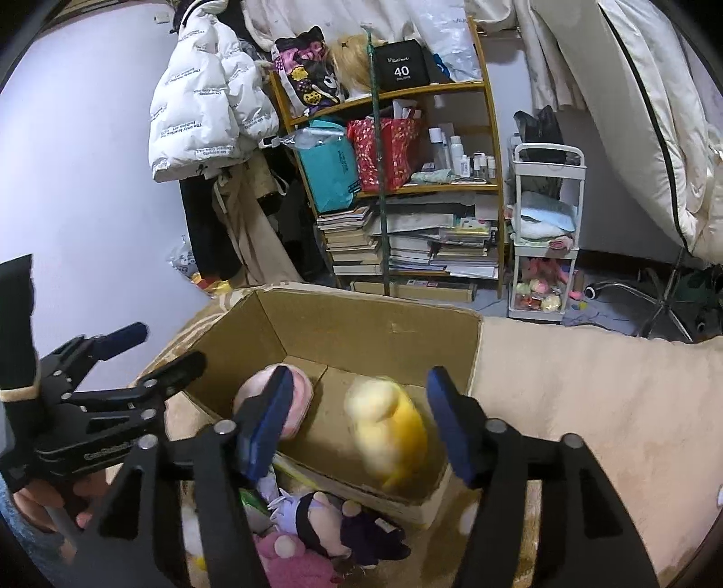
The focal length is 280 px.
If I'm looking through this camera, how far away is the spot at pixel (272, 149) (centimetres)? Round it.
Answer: Approx. 100 centimetres.
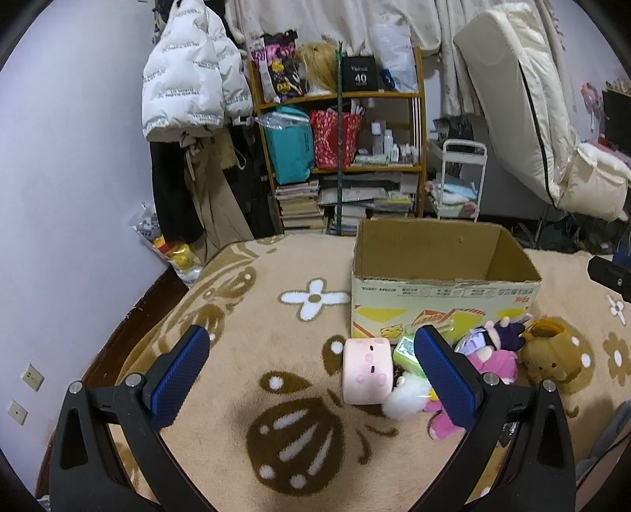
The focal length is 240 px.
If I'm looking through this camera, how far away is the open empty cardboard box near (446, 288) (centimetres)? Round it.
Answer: Approx. 23 centimetres.
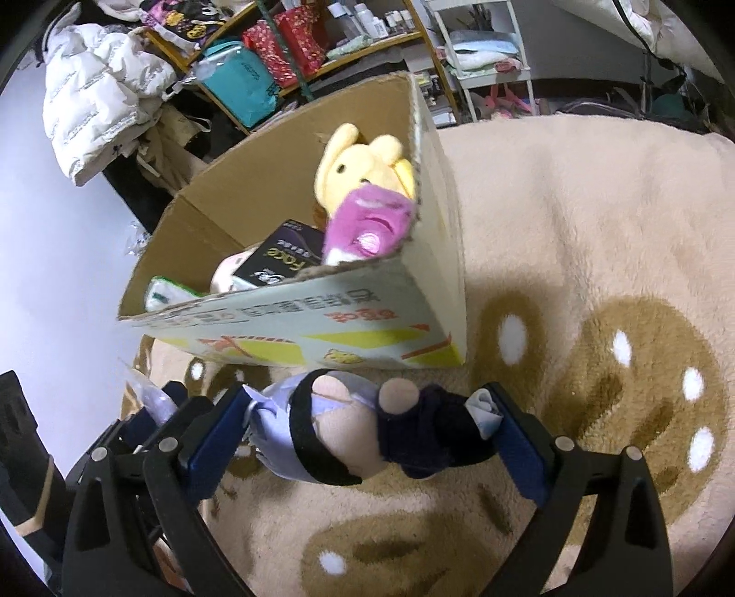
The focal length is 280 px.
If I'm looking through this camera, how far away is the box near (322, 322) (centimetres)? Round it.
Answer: Approx. 11 centimetres.
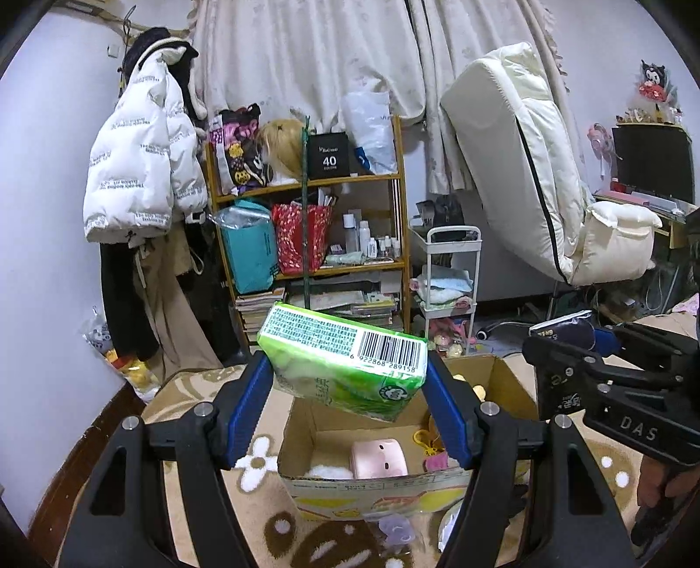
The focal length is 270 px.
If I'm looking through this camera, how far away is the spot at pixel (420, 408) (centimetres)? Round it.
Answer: Approx. 32 centimetres.
